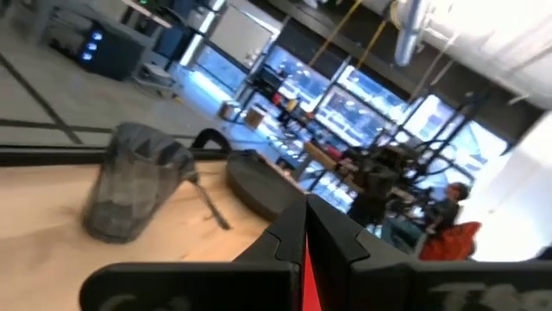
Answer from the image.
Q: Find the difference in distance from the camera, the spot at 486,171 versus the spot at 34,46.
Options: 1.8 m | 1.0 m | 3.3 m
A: 1.8 m
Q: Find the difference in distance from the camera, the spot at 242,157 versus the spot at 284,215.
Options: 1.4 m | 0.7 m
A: 0.7 m
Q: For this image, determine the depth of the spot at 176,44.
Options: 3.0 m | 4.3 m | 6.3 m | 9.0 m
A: 4.3 m
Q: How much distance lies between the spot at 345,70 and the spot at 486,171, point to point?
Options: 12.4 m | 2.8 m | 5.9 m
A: 2.8 m
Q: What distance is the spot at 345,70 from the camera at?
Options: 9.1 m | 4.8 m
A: 4.8 m
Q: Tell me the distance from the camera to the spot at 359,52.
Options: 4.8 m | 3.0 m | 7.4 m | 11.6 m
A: 4.8 m
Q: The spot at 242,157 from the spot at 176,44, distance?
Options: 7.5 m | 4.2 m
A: 4.2 m
